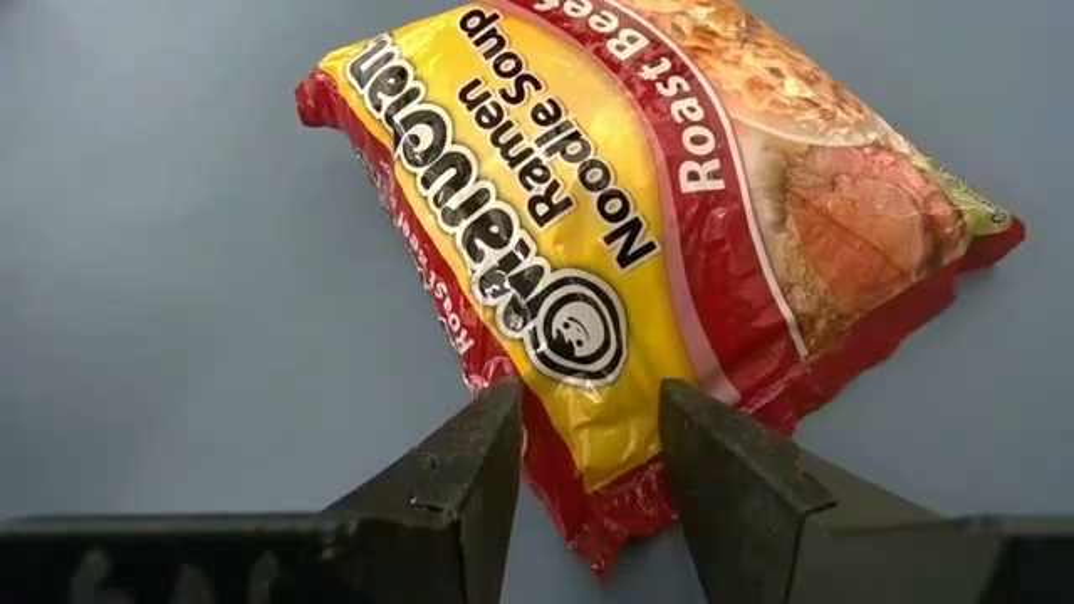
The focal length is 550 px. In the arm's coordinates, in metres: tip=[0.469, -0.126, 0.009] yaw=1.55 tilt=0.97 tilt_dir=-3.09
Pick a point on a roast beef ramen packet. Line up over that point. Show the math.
Roast beef ramen packet: pixel (655, 237)
Where the gripper would land: (592, 401)
Gap right in the picture: about 0.014 m
Gap up in the picture: about 0.024 m
Picture right, in the arm's axes = (cos(yaw), sin(yaw)) = (cos(1.55), sin(1.55)) = (0.021, 1.000)
Picture up, in the arm's axes = (-sin(yaw), cos(yaw)) = (-1.000, 0.021)
Move = gap right * picture right + gap up * picture up = 0.014 * (0.021, 1.000) + 0.024 * (-1.000, 0.021) = (-0.024, 0.015) m
Target = tip + move = (0.469, -0.126) + (-0.024, 0.015) = (0.445, -0.111) m
Length of the move = sqrt((-0.024)^2 + 0.015^2) = 0.028 m
Lined up already (within 0.02 m)? 0.028 >= 0.02, so no
